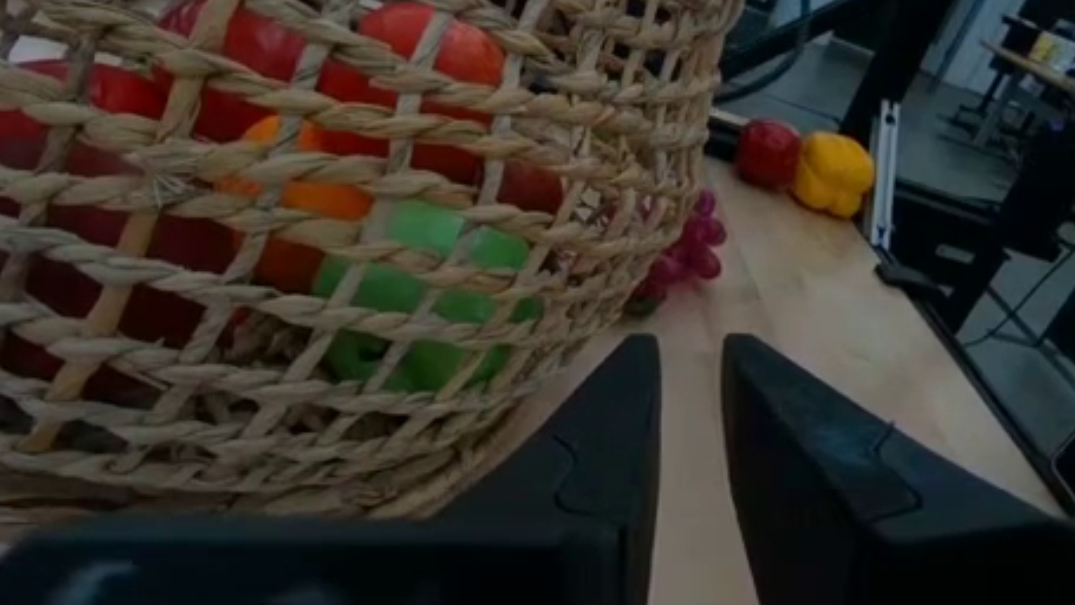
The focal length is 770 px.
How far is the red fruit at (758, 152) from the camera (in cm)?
72.0
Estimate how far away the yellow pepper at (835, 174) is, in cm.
70.9
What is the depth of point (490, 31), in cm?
20.6
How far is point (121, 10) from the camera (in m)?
0.17
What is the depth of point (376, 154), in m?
0.20
